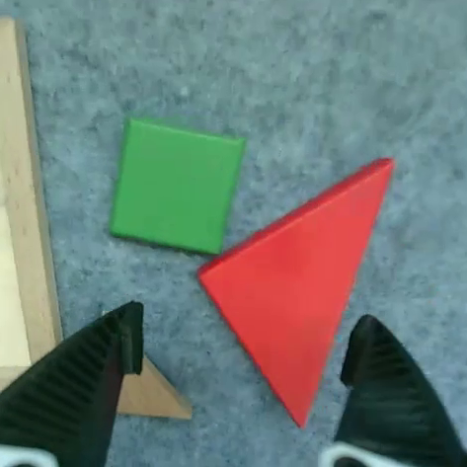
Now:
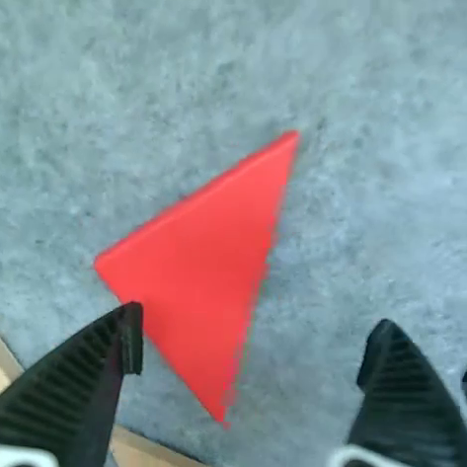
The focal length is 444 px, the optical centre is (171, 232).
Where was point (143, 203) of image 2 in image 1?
[244, 106]
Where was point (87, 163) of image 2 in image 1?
[213, 45]
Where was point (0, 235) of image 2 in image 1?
[96, 77]
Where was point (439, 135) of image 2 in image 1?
out of view
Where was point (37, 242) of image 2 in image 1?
[128, 100]
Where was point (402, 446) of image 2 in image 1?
on the gripper
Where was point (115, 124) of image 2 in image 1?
[255, 21]
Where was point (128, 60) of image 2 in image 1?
out of view
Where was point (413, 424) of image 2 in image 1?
on the gripper
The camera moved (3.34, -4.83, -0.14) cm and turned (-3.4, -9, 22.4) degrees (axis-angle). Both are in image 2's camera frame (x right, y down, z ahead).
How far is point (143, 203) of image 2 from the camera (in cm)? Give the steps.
Same point in image 1: (244, 106)
Lens distortion: small
Without the rotation = (244, 106) rotated by (3.4, 9, -22.4) degrees = (256, 40)
Disparity in y = 40 - 203 = -163 px
Pixels from centre = 40 - 232 = -192 px
Depth = (focal length · move down - pixels from centre · move ahead) / disparity = (444 · (-4.83) - (-192) · (-0.14)) / (-163) = (-2144.52 - 26.88) / (-163) = -2171.4 / (-163) = 13.3 cm
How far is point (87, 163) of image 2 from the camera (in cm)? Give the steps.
Same point in image 1: (213, 45)
Lens distortion: small
Without the rotation = (213, 45) rotated by (3.4, 9, -22.4) degrees = (201, -5)
Disparity in y = -5 - 163 = -168 px
Pixels from centre = -5 - 232 = -237 px
Depth = (focal length · move down - pixels from centre · move ahead) / disparity = (444 · (-4.83) - (-237) · (-0.14)) / (-168) = (-2144.52 - 33.18) / (-168) = -2177.7 / (-168) = 13.0 cm
